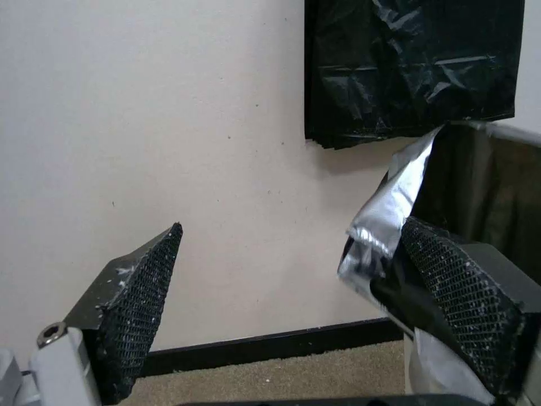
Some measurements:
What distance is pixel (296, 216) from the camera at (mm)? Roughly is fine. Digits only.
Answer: 599
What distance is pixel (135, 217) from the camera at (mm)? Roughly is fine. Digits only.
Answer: 586
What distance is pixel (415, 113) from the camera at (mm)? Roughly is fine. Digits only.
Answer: 474
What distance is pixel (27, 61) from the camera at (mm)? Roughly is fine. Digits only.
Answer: 504
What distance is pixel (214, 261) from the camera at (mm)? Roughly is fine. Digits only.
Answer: 618
